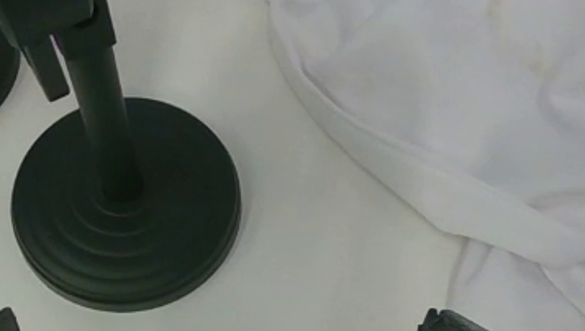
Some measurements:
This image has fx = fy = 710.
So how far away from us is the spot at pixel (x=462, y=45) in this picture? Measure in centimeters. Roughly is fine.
36 centimeters
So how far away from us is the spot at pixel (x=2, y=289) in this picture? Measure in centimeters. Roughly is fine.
32 centimeters
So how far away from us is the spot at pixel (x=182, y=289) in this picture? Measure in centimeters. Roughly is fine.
32 centimeters
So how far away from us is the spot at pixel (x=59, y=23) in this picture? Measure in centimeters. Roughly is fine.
17 centimeters
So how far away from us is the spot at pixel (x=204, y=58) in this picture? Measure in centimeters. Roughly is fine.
40 centimeters
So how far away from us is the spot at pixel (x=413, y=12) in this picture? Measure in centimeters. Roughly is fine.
36 centimeters
